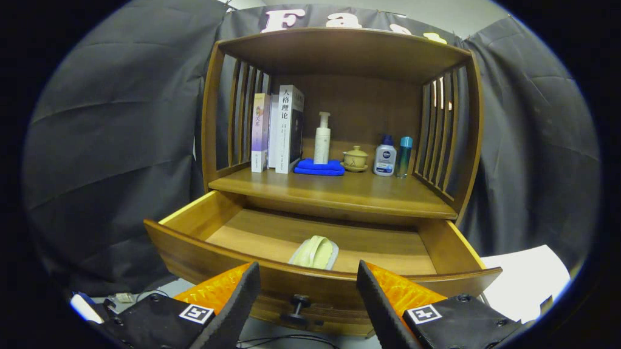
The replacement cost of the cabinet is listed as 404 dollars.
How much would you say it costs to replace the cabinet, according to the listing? Replacing the cabinet is listed at 404 dollars.
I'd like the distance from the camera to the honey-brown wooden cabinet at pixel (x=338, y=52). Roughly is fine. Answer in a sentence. The range from the camera to the honey-brown wooden cabinet at pixel (x=338, y=52) is 401 mm.
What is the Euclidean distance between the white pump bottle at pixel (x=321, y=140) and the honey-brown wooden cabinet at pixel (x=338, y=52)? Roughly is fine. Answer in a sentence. The white pump bottle at pixel (x=321, y=140) and the honey-brown wooden cabinet at pixel (x=338, y=52) are 294 mm apart.
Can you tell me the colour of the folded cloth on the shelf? The folded cloth is bright blue.
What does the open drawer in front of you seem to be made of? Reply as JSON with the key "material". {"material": "wood"}
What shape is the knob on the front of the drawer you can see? The knob looks round.
